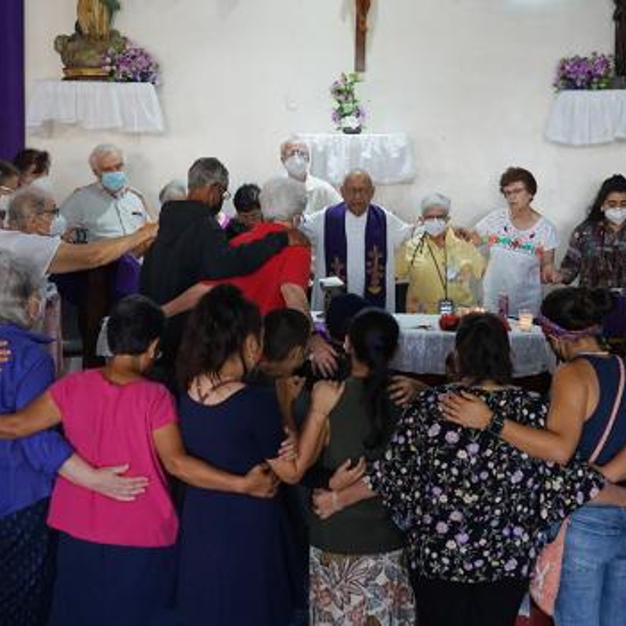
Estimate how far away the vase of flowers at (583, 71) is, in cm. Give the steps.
Edges: (555, 71), (613, 70)
Real size: about 37.7 cm
Size in pixels = sqrt((613 - 555)^2 + (71 - 70)^2) = 58 px
Focal length: about 1010 px
Depth = focal length * real size / size in pixels = 1010 * 37.7 / 58 = 656.5 cm
